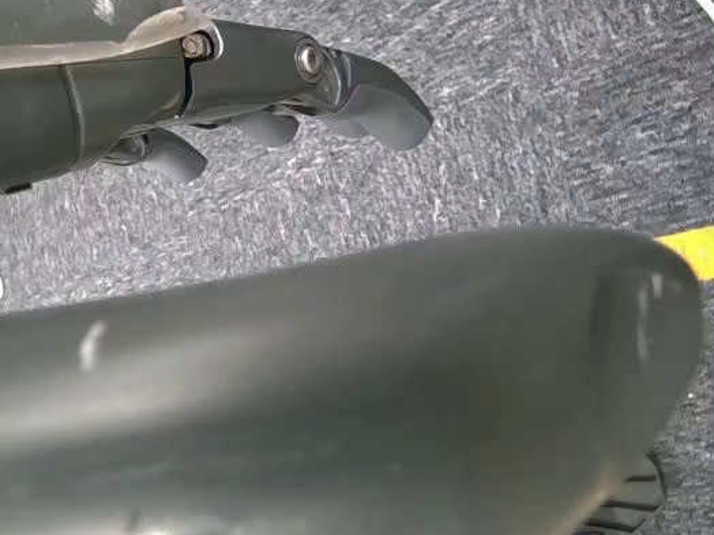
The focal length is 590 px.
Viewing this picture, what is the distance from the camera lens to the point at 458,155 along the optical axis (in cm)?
67.9

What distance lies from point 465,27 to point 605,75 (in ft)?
0.512

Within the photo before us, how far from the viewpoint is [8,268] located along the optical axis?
109.8 cm

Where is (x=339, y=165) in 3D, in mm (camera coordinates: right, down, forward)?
(-23, -128, 748)

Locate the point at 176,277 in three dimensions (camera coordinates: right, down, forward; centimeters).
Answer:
(-28.1, 1.5, 88.7)

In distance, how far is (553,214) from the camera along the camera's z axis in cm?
63.6

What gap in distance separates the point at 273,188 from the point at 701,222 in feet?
1.582

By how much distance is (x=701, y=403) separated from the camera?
587 mm

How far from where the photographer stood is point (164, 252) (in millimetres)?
897

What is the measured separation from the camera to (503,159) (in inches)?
25.89

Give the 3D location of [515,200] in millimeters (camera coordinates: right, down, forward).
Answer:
(166, -71, 654)

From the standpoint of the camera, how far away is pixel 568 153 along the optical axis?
0.628 meters

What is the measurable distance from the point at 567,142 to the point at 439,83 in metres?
0.155

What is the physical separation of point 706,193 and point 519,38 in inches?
9.27

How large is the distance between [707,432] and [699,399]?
31mm

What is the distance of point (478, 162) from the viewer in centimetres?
66.8

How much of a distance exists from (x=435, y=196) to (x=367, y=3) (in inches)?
9.91

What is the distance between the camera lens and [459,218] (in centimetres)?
68.2
